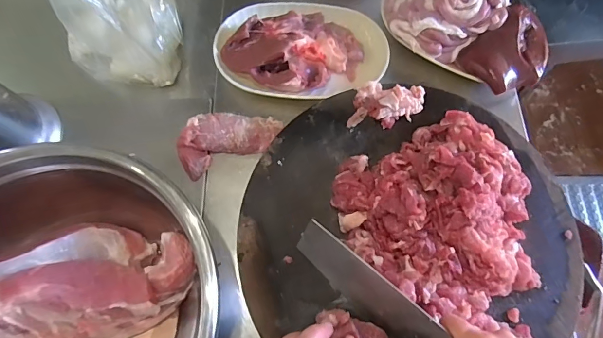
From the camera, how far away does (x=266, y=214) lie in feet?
1.33

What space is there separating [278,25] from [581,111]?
1345 millimetres

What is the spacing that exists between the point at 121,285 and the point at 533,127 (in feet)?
4.50

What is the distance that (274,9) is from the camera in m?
0.52

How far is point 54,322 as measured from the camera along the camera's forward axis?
0.37 metres

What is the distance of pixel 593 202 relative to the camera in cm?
119.1

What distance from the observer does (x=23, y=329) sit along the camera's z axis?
1.207 feet

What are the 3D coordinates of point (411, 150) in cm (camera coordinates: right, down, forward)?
(12.0, -2.0, 40.6)

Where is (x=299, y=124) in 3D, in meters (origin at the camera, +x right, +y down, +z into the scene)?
(-0.001, -0.051, 0.438)

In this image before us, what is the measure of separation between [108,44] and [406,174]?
0.41m

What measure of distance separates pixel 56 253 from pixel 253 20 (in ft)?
1.08

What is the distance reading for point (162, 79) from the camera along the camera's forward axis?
0.54 metres

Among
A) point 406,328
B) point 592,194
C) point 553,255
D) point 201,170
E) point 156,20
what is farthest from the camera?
point 592,194

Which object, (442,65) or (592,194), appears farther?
(592,194)

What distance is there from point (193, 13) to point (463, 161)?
1.607 ft

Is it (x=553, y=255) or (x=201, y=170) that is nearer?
(x=553, y=255)

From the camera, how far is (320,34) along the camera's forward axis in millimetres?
501

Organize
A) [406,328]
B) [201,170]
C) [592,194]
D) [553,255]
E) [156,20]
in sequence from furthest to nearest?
[592,194]
[156,20]
[201,170]
[553,255]
[406,328]

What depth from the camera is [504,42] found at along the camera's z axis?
0.46 m

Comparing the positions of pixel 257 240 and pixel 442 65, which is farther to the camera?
pixel 442 65

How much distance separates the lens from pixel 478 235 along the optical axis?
34.6 cm

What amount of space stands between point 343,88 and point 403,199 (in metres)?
0.19

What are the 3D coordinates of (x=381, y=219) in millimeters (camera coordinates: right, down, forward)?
(78, 49, 371)
